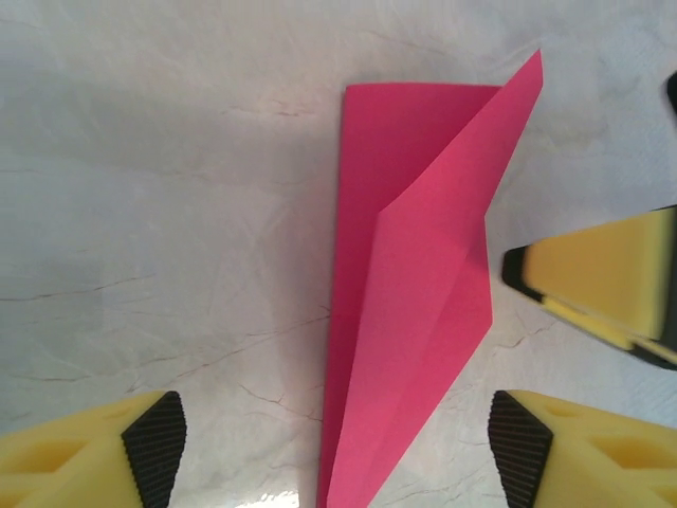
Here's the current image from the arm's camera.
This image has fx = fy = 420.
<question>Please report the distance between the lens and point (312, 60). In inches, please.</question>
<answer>6.7</answer>
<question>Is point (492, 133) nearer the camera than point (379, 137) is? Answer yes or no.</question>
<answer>yes</answer>
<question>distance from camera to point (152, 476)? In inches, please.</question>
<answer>3.2</answer>
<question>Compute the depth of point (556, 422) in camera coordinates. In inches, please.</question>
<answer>2.8</answer>
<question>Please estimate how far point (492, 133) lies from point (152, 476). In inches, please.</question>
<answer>5.9</answer>
